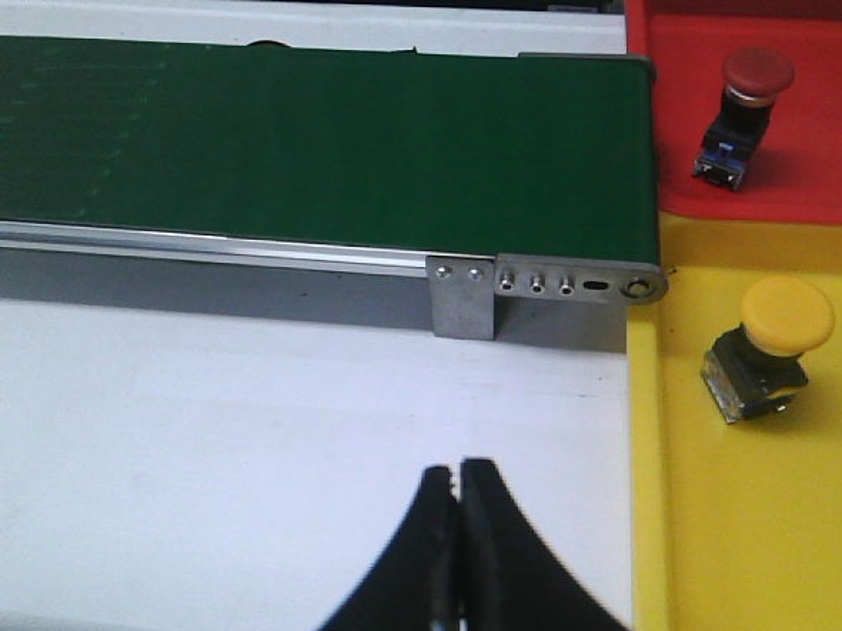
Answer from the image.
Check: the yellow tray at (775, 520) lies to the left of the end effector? no
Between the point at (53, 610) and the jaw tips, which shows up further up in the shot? the jaw tips
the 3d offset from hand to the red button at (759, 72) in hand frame 16.2cm right, 6.5cm up and 31.2cm forward
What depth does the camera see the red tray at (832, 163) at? 45.0cm
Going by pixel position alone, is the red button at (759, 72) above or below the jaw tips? above
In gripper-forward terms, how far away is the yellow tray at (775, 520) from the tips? 17.6cm
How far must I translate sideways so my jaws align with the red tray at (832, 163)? 23.6cm right
